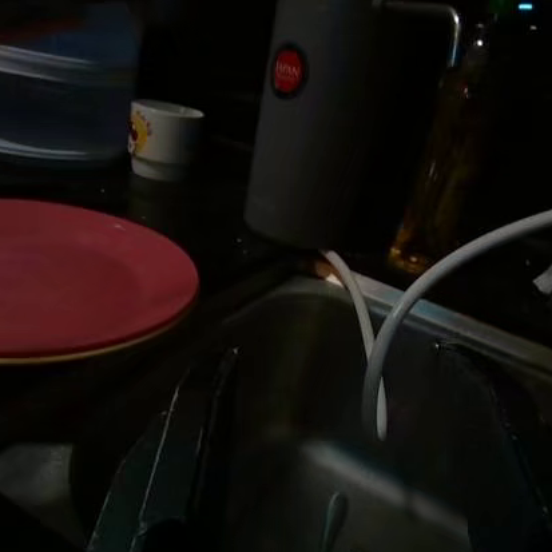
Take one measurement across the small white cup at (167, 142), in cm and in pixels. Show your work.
Real size ≈ 7.7 cm
Endpoints: (129, 135), (195, 148)
Size in the image = √((195 − 129)² + (148 − 135)²) = 67 px
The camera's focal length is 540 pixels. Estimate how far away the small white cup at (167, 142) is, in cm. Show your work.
Distance from the camera = focal length × real size ÷ size in the image = 540 × 7.7 ÷ 67 = 62.1 cm
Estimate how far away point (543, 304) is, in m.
0.545
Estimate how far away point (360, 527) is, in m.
0.532
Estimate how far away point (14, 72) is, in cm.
55.1
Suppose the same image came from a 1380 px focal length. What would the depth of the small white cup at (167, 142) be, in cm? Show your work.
Distance from the camera = focal length × real size ÷ size in the image = 1380 × 7.7 ÷ 67 = 158.6 cm
